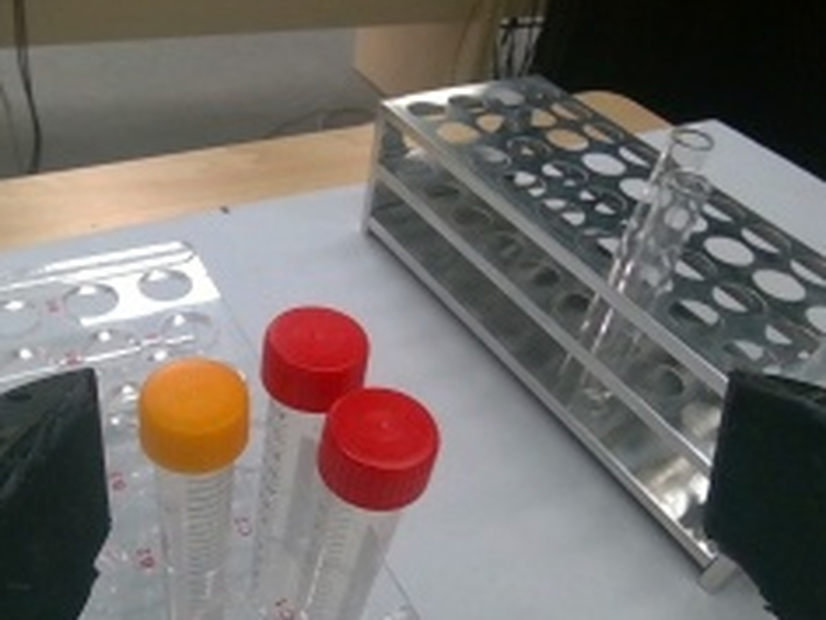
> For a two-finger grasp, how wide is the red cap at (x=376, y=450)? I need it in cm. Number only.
1.9
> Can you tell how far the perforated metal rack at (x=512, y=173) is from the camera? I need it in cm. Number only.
31.9
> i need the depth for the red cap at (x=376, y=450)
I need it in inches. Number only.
5.1
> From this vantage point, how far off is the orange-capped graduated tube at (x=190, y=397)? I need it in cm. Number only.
14.1
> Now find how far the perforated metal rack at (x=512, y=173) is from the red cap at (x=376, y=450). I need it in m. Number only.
0.227
